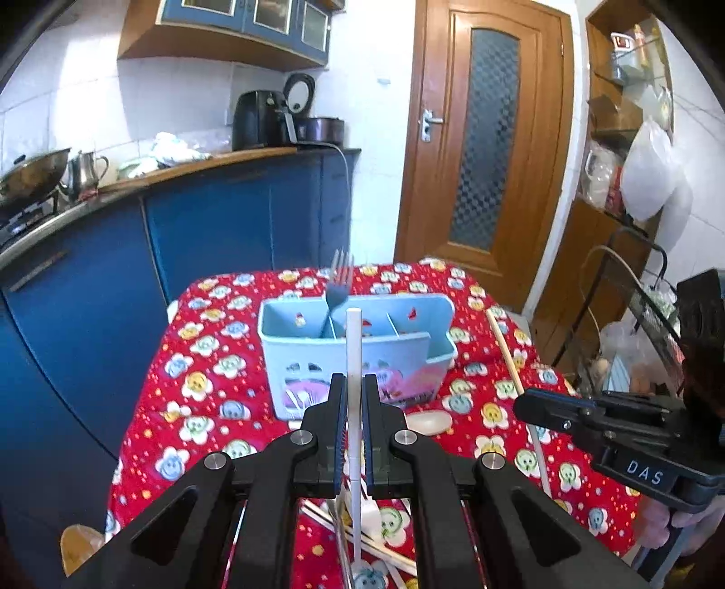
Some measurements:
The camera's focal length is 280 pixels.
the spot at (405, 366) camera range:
25.6 cm
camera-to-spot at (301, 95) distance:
119.4 cm
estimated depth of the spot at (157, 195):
47.5 cm
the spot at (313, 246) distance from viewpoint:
129.5 cm
